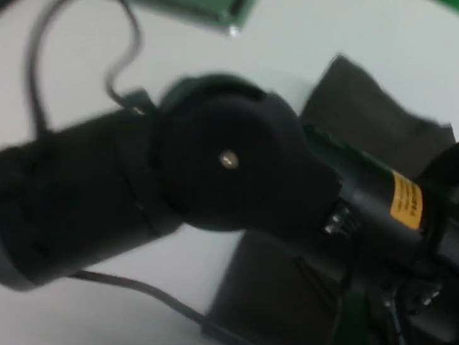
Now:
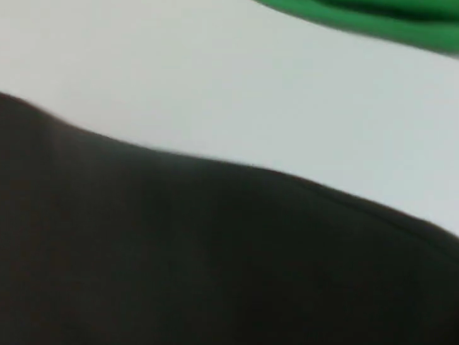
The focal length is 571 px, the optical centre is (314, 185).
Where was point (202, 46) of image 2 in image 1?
[436, 67]
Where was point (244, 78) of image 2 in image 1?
out of view
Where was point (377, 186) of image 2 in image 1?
out of view
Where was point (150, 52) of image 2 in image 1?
[408, 70]
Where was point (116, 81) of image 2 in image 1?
[390, 85]
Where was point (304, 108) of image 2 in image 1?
out of view
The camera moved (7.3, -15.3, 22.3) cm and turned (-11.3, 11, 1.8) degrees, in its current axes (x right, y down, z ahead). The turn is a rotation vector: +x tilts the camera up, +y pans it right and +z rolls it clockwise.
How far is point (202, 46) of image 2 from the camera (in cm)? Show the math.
Same point in image 1: (436, 67)
Lens distortion: small
With the camera's turn undone = (436, 67) rotated by (11.3, -11, -1.8) degrees = (323, -56)
Shift in x = 323 - 202 = 121 px
Pixels from centre = 323 - 314 = 9 px
Depth = (focal length * move right - pixels from centre * move ahead) / shift = (571 * 7.3 - 9 * 22.3) / 121 = (4168.3 - 200.7) / 121 = 3967.6 / 121 = 32.8 cm
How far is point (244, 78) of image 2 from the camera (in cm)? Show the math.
Same point in image 1: out of view, so can't triangulate
Estimated depth ≈ 33.2 cm
